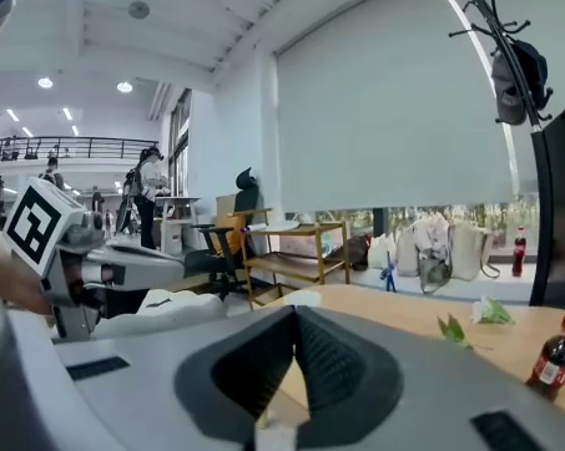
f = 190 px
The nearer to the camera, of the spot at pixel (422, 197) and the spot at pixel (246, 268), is the spot at pixel (422, 197).
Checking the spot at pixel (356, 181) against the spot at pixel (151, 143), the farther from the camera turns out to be the spot at pixel (151, 143).
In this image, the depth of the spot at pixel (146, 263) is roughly 0.18 m.
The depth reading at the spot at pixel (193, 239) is 2.72 m.
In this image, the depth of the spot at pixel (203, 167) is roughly 2.84 m.
